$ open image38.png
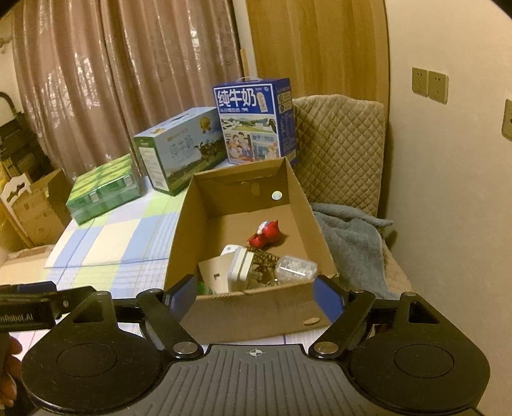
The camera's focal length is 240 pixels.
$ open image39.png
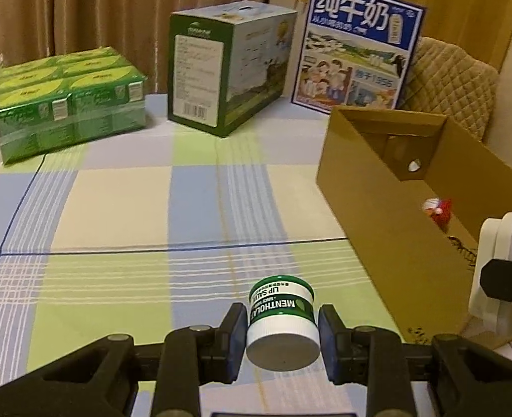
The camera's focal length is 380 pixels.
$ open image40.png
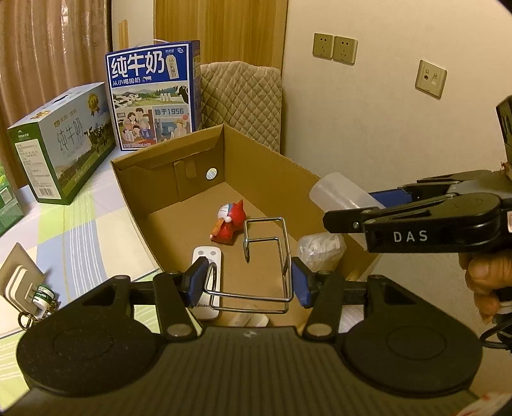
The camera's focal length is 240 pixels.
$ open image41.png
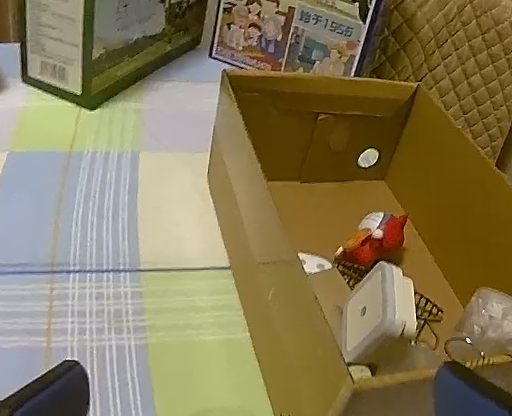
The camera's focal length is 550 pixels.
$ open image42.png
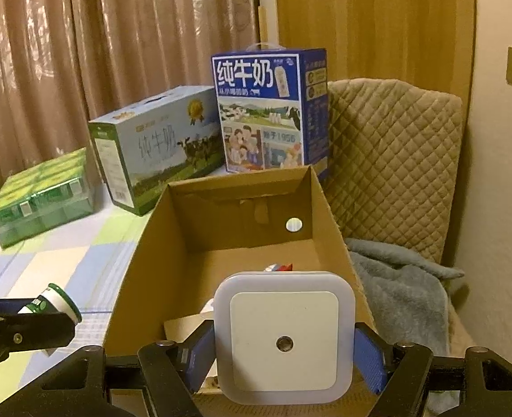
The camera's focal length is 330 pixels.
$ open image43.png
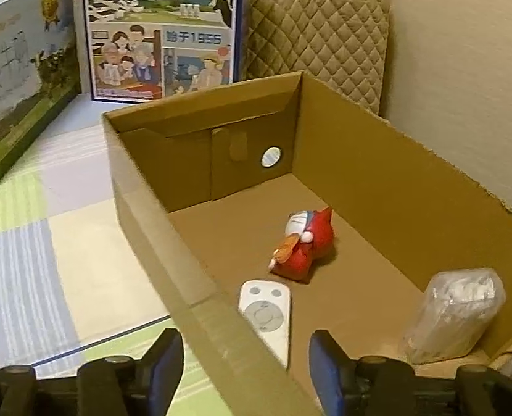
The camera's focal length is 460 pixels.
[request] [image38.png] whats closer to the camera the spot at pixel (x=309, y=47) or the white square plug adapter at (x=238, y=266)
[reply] the white square plug adapter at (x=238, y=266)
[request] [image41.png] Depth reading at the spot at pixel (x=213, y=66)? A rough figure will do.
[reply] 77 cm
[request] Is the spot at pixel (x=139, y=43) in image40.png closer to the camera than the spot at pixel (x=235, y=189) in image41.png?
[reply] no
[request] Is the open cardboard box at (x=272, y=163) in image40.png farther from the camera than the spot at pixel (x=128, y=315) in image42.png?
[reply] yes
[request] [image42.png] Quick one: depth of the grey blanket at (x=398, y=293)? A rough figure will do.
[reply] 68 cm
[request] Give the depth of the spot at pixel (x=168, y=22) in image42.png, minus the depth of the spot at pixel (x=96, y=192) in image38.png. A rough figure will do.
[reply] 69 cm
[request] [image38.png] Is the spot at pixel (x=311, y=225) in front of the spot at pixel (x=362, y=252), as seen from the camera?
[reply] yes
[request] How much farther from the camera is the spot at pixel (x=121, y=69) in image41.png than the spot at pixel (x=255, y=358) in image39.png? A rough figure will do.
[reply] 51 cm
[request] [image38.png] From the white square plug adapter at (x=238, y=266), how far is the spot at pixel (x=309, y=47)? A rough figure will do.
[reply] 71 cm
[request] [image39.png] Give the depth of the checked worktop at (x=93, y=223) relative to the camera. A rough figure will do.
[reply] 44 cm
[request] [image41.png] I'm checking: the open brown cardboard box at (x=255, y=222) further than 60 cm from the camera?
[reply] no
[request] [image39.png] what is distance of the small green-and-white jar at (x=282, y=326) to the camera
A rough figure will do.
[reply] 13 cm
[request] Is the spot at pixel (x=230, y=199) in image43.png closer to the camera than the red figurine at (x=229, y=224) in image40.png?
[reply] no
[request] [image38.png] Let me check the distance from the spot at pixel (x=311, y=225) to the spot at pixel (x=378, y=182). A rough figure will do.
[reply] 65 cm
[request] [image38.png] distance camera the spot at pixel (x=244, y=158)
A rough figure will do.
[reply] 77 cm
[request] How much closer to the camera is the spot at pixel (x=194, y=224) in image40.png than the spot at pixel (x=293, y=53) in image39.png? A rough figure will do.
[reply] 39 cm
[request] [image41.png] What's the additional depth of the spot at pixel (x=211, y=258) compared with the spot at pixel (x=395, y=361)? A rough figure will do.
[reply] 10 cm
